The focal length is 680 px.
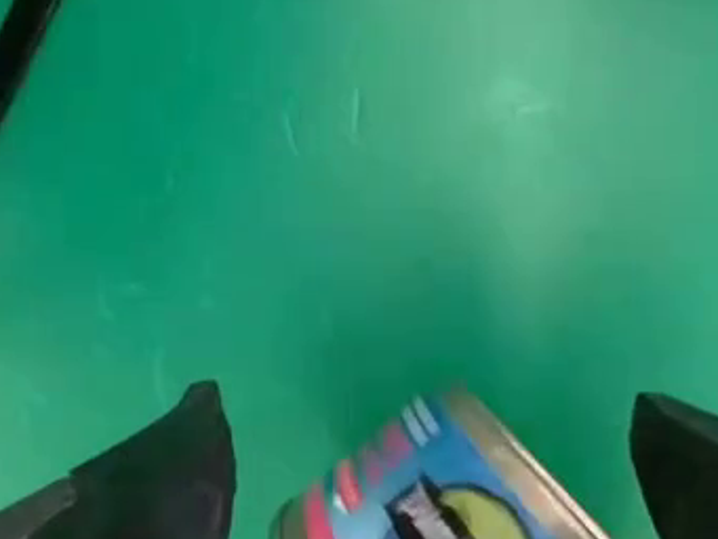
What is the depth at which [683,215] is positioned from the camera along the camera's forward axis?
16.5cm

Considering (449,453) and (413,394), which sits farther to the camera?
(413,394)

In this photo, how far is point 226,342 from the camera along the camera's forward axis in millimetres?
180

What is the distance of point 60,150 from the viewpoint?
0.19 metres

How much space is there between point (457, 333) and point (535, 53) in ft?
0.23

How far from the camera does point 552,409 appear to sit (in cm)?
16.9

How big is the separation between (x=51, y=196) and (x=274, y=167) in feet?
0.20

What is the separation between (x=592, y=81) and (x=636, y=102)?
1.2 centimetres

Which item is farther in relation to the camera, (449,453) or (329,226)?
(329,226)

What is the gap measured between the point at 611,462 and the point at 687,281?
0.05 metres

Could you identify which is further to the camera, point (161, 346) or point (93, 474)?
point (161, 346)

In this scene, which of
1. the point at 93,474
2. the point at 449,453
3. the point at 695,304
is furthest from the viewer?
the point at 695,304

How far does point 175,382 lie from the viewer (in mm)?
182

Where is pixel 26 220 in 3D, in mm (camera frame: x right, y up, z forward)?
(-90, 13, 187)

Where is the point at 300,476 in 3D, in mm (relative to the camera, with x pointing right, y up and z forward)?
(-15, -54, 177)

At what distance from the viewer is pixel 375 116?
0.17 meters

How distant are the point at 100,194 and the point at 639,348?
0.472ft

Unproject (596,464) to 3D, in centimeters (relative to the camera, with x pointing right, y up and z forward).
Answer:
(5.9, -4.8, 16.7)

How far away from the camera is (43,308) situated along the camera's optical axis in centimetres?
18.6

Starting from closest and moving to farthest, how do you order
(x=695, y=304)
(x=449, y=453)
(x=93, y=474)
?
1. (x=93, y=474)
2. (x=449, y=453)
3. (x=695, y=304)

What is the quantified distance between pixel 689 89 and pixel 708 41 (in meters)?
0.01

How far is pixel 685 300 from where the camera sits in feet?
0.54

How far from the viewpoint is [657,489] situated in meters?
0.10
